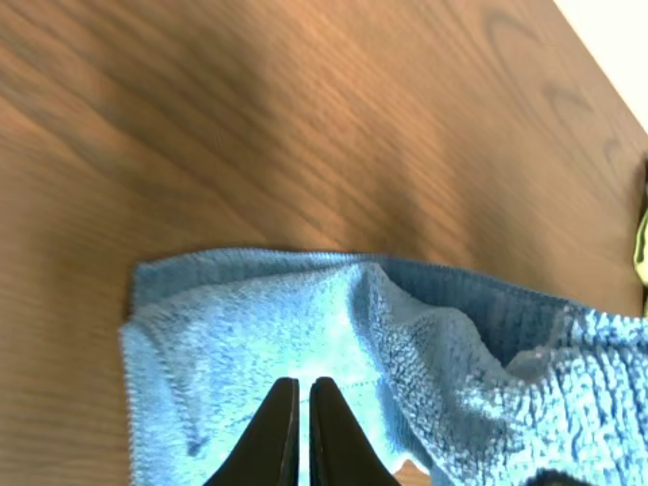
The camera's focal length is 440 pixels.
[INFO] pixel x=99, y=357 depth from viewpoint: 16.3 centimetres
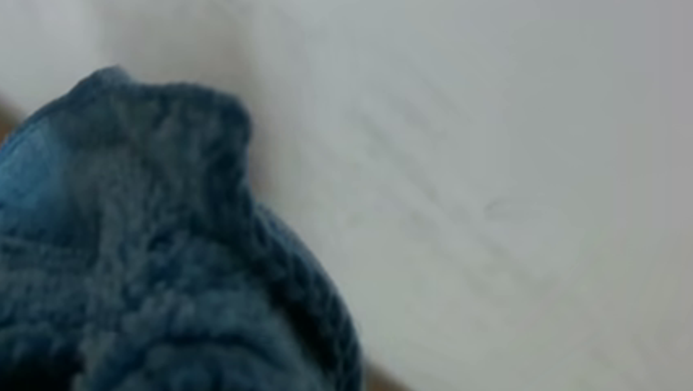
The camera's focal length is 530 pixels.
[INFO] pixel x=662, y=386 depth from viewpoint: 35.1 centimetres
